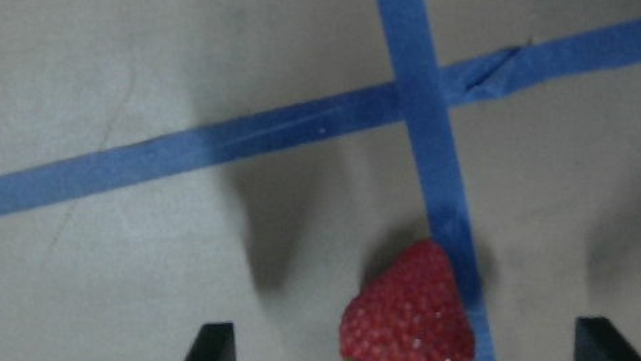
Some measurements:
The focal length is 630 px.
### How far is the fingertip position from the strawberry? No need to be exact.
3 cm

